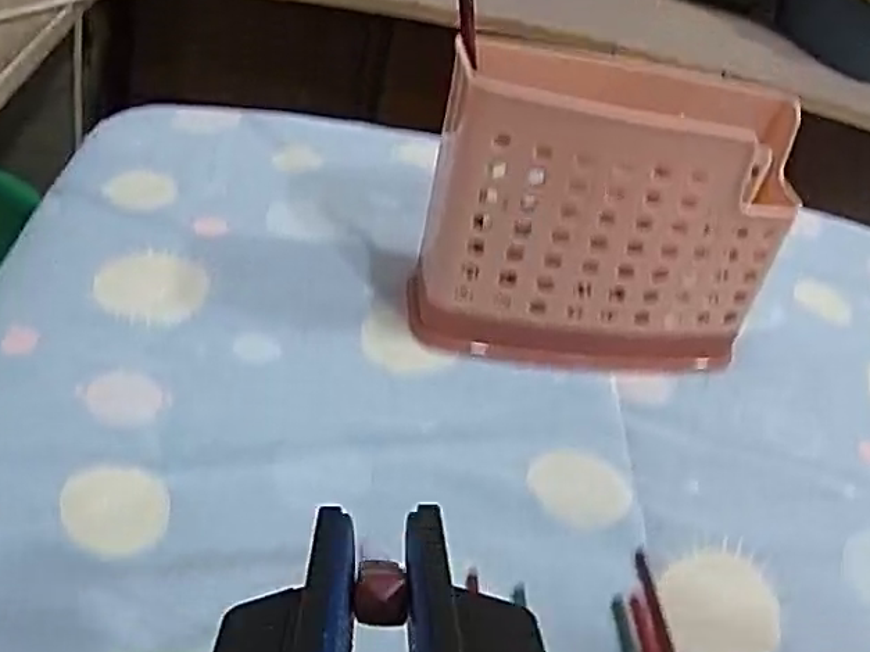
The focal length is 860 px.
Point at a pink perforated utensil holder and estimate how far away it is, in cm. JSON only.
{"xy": [611, 206], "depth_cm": 38.0}
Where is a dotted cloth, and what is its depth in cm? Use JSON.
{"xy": [186, 362], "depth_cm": 39.7}
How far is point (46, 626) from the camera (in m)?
0.281
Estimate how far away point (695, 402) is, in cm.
42.9
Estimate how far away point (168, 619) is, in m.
0.293
